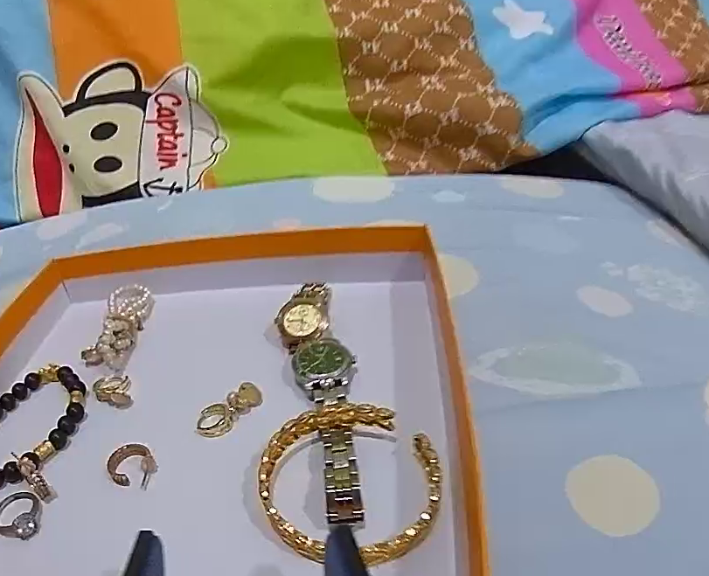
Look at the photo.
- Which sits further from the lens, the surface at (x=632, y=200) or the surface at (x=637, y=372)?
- the surface at (x=632, y=200)
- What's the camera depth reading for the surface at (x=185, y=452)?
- about 18.2cm
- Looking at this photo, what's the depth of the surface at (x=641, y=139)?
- about 41.0cm
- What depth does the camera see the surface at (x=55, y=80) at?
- about 45.0cm
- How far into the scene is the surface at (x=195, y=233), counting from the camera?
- about 35.4cm
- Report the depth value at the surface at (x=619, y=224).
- about 35.0cm
